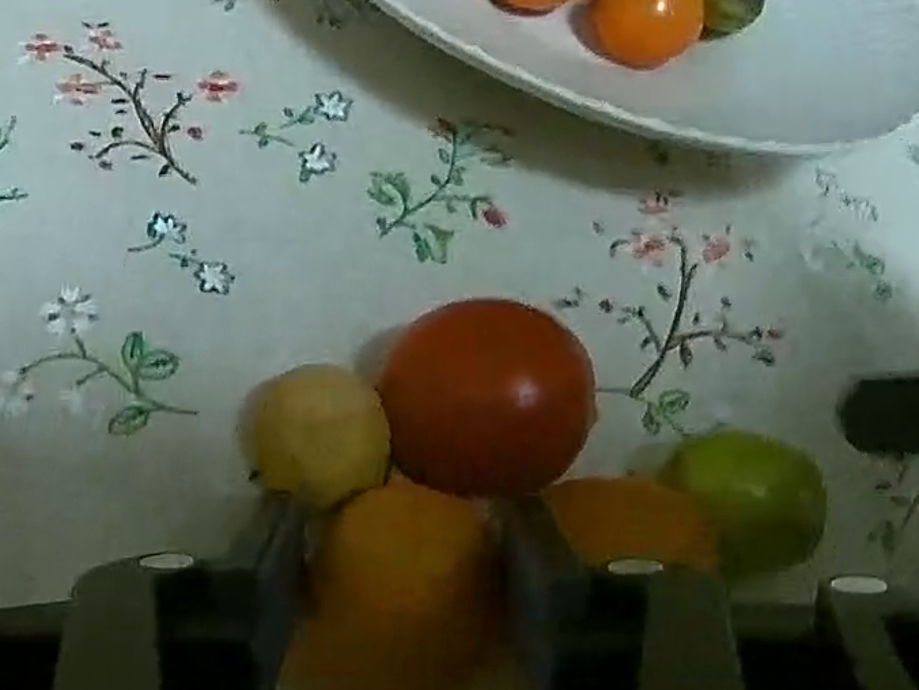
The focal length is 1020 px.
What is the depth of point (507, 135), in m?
0.256
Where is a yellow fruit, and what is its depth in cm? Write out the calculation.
Location: (316, 437)
Edge pixels: (251, 465), (383, 410)
Size in pixels = √((383 - 251)² + (465 - 410)²) = 143 px
True size ≈ 2.5 cm
Depth = focal length · true size / size in pixels = 1020 · 2.5 / 143 = 17.8 cm
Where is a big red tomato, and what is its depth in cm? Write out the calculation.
Location: (488, 398)
Edge pixels: (377, 398), (596, 398)
Size in pixels = 596 - 377 = 219 px
True size ≈ 4.0 cm
Depth = focal length · true size / size in pixels = 1020 · 4.0 / 219 = 18.6 cm
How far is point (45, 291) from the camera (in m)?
0.196
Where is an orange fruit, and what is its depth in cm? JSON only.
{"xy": [400, 588], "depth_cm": 14.5}
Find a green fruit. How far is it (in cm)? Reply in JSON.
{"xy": [753, 497], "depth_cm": 18.0}
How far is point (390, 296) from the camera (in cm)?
21.9
